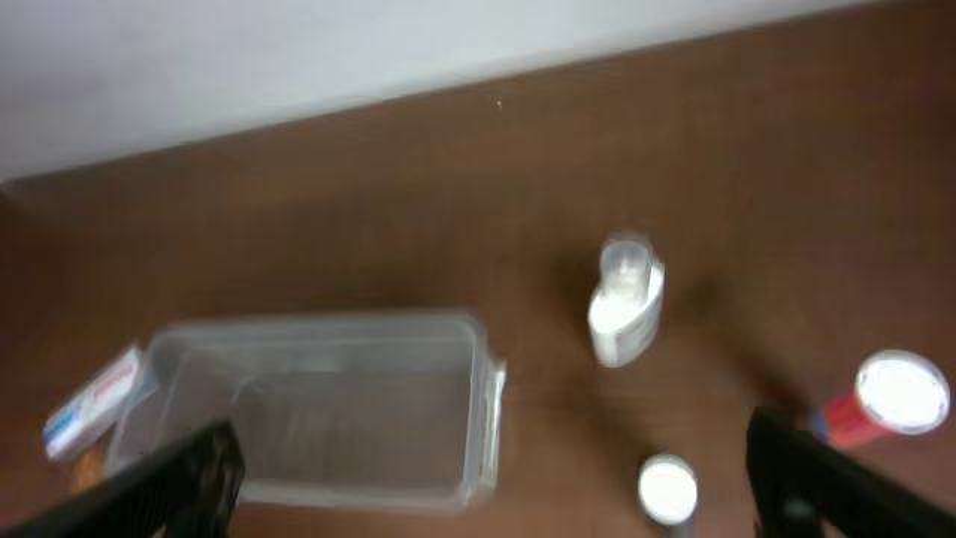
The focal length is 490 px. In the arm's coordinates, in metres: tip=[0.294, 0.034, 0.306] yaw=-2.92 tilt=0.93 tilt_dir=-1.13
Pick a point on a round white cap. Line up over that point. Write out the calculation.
Round white cap: pixel (668, 486)
Going straight down, the gripper lands at: (592, 497)
Error right in the picture ~ 0.048 m
Error up in the picture ~ 0.002 m
Picture right, in the arm's axes = (cos(yaw), sin(yaw)) = (cos(-2.92), sin(-2.92)) = (-0.976, -0.220)
Picture up, in the arm's axes = (-sin(yaw), cos(yaw)) = (0.220, -0.976)
Move = error right * picture right + error up * picture up = 0.048 * (-0.976, -0.220) + 0.002 * (0.220, -0.976) = (-0.046, -0.013) m
Target = tip + move = (0.294, 0.034) + (-0.046, -0.013) = (0.248, 0.021) m
Distance to move = sqrt((-0.046)**2 + (-0.013)**2) = 0.048 m
Lined up before moving (within 0.02 m)? 0.048 >= 0.02, so no
